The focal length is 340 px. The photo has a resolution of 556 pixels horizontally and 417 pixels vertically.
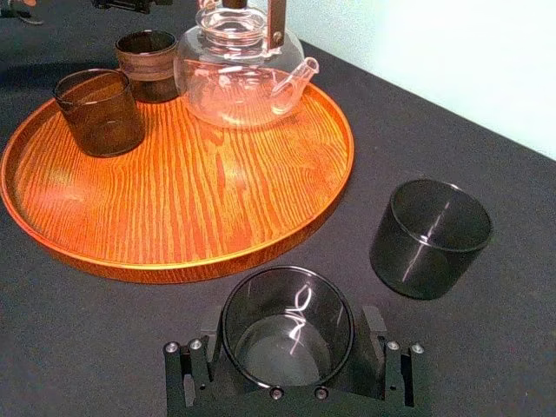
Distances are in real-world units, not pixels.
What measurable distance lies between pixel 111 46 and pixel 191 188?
36.3cm

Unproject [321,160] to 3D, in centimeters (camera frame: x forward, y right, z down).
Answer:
(33.5, 4.1, -5.2)

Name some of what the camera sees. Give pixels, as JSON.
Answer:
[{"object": "glass", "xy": [288, 327]}]

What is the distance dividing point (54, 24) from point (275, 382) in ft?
2.210

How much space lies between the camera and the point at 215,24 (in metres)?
0.325

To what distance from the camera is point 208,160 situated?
0.331 m

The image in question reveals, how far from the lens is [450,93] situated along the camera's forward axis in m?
0.412

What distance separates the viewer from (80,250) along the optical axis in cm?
25.3

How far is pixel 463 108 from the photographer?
408 mm

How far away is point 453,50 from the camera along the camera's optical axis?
38.7 cm

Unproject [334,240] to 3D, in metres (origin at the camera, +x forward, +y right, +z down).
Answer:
(0.274, 0.044, 0.021)

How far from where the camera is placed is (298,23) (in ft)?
1.815

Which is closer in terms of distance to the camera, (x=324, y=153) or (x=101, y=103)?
(x=101, y=103)

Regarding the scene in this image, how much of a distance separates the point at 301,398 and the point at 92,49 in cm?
57.2

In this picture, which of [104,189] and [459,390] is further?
[104,189]

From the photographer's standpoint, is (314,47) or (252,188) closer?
(252,188)

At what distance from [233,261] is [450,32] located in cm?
35.7

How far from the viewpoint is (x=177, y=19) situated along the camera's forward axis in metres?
0.603
